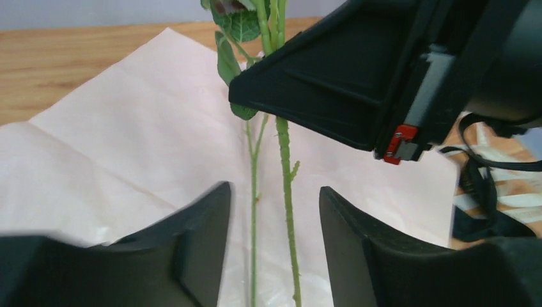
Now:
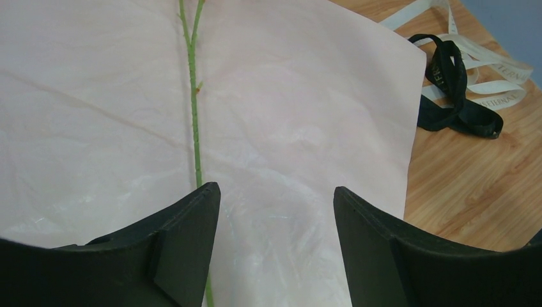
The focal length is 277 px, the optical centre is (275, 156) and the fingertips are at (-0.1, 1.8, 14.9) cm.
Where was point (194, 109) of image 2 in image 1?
[253, 214]
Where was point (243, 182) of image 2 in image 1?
[289, 284]
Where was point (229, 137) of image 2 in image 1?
[279, 241]
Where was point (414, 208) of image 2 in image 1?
out of view
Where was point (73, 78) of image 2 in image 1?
[161, 181]
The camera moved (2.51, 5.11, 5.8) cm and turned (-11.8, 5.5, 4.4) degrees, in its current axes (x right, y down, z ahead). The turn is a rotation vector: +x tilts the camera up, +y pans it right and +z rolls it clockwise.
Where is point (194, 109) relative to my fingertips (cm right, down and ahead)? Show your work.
In image 1: (253, 214)
Lens distortion: small
Without the rotation = (253, 214) rotated by (11.8, -5.5, -4.4) degrees = (229, 159)
Parallax in y = 159 - 109 = 50 px
Pixels from centre = 159 - 156 = 3 px
Depth = (focal length × move down - pixels from centre × move ahead) / parallax = (277 × 5.11 - 3 × 5.8) / 50 = (1415.47 - 17.4) / 50 = 1398.07 / 50 = 28.0 cm
Right of the camera = (x - centre x) × depth / focal length = (194 - 275) × 28.0 / 277 = -8.2 cm
Down from the camera = (y - centre y) × depth / focal length = (109 - 156) × 28.0 / 277 = -4.8 cm
Offset = (right, down, depth) - fingertips = (-8.2, -4.8, 28.0) - (-0.1, 1.8, 14.9) = (-8.1, -6.6, 13.1) cm
Would closing now pinch that exact spot? no
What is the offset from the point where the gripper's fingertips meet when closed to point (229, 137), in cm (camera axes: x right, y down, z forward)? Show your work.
In image 1: (279, 241)
Lens distortion: small
Without the rotation = (279, 241) rotated by (11.8, -5.5, -4.4) degrees = (257, 182)
Parallax in y = 182 - 137 = 45 px
Pixels from centre = 182 - 156 = 26 px
Depth = (focal length × move down - pixels from centre × move ahead) / parallax = (277 × 5.11 - 26 × 5.8) / 45 = (1415.47 - 150.8) / 45 = 1264.67 / 45 = 28.1 cm
Right of the camera = (x - centre x) × depth / focal length = (229 - 275) × 28.1 / 277 = -4.7 cm
Down from the camera = (y - centre y) × depth / focal length = (137 - 156) × 28.1 / 277 = -1.9 cm
Offset = (right, down, depth) - fingertips = (-4.7, -1.9, 28.1) - (-0.1, 1.8, 14.9) = (-4.6, -3.7, 13.2) cm
Would closing now pinch that exact spot? no
